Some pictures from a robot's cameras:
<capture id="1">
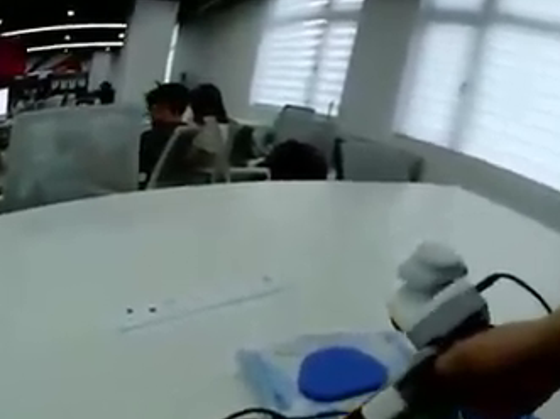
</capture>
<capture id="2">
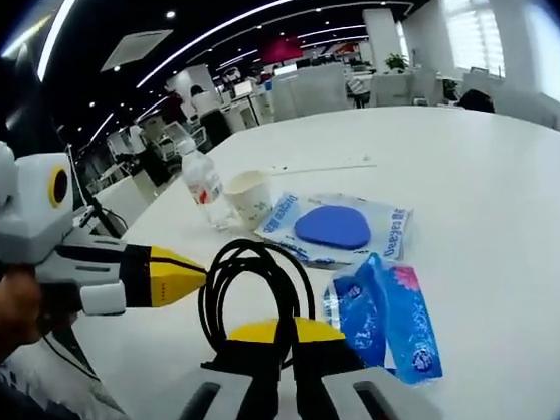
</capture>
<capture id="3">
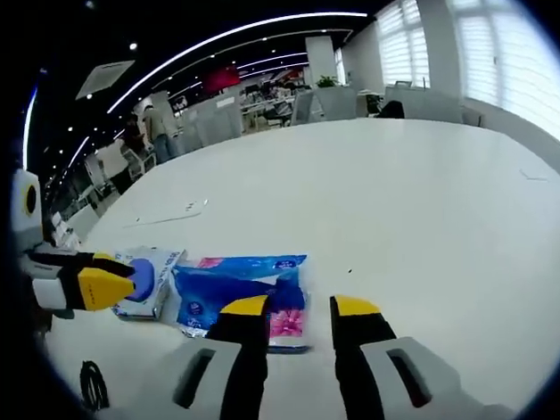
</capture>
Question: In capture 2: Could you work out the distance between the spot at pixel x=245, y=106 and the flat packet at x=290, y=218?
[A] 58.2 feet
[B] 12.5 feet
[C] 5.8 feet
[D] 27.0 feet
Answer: [B] 12.5 feet

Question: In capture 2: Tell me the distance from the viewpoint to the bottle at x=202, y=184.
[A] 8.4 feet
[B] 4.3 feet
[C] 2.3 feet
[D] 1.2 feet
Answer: [D] 1.2 feet

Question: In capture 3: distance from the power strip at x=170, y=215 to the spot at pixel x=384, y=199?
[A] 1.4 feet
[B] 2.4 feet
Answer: [A] 1.4 feet

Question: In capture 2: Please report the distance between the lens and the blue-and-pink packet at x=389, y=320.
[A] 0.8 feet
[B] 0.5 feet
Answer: [B] 0.5 feet

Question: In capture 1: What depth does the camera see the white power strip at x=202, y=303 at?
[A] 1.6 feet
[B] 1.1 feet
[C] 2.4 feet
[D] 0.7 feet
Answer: [A] 1.6 feet

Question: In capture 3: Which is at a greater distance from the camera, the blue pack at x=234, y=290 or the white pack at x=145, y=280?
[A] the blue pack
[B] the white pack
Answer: [B] the white pack

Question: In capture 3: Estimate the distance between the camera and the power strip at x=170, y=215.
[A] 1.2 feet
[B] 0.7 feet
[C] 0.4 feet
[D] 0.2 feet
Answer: [A] 1.2 feet

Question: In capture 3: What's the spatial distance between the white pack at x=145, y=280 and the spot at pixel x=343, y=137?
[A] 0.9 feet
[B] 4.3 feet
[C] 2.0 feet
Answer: [C] 2.0 feet

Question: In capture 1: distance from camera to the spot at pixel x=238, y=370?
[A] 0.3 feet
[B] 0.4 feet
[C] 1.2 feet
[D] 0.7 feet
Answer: [C] 1.2 feet

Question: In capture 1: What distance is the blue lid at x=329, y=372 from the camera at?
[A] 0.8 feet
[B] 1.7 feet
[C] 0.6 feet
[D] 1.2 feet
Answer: [D] 1.2 feet

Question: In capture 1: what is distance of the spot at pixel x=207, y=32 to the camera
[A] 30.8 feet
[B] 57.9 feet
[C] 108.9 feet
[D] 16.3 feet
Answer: [D] 16.3 feet

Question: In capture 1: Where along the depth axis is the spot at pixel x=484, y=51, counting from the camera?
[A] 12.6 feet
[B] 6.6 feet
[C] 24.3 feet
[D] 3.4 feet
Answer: [B] 6.6 feet

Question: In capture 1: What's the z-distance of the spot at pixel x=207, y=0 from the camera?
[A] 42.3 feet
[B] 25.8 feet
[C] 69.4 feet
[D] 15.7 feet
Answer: [D] 15.7 feet

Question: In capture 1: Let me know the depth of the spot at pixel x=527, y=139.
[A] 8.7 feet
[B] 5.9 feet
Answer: [B] 5.9 feet

